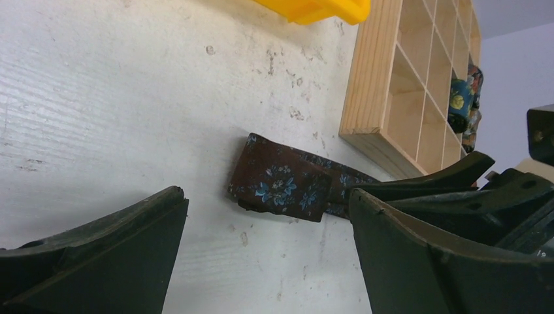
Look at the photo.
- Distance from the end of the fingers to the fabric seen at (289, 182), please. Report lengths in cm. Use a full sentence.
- From the end effector fingertips to the fabric seen at (289, 182) it is 6.3 cm.
